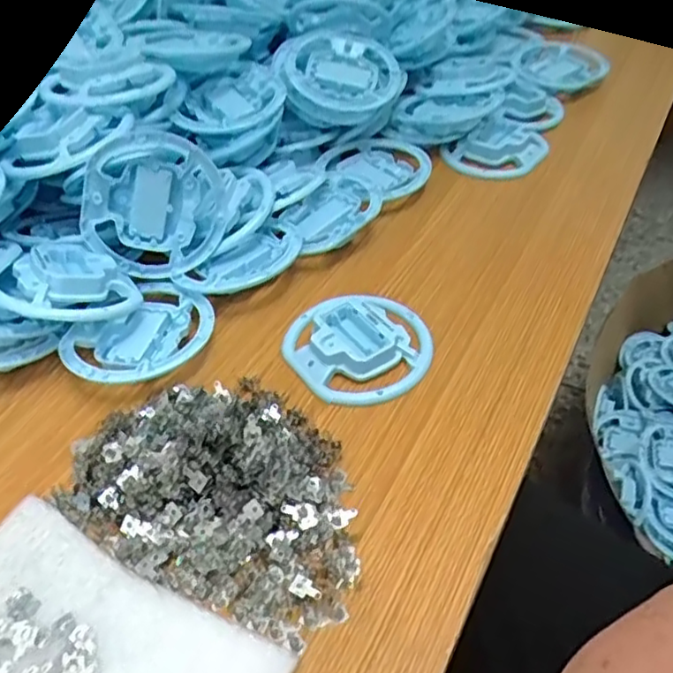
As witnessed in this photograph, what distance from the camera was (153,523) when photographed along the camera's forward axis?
1.166 ft

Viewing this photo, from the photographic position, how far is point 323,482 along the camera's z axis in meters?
0.380

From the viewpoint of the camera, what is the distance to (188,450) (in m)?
0.367

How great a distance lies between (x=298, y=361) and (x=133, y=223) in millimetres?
161

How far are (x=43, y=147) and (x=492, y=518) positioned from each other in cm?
39.4

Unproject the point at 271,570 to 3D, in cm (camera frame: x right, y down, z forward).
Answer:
(-3.4, 12.3, 34.3)

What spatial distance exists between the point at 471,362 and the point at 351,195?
189 millimetres

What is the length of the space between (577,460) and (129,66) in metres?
1.065

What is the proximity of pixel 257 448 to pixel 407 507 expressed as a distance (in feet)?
0.306

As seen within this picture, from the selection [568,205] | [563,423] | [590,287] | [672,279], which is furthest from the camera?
[563,423]

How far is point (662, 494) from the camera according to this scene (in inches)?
32.25

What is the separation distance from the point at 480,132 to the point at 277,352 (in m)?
0.311

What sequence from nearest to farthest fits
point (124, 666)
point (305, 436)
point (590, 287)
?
point (124, 666) → point (305, 436) → point (590, 287)

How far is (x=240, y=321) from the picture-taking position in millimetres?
484

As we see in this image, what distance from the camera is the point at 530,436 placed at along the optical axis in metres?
0.402

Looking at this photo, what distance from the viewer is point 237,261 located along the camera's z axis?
51.3cm

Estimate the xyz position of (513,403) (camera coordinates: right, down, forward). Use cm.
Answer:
(11.5, 4.3, 42.4)

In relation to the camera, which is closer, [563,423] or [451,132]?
[451,132]

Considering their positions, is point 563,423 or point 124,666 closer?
point 124,666

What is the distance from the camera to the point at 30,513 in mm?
369

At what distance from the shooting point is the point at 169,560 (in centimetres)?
34.6

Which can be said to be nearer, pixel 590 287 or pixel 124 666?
pixel 124 666

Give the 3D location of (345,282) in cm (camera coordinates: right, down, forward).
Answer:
(0.7, -4.3, 51.5)
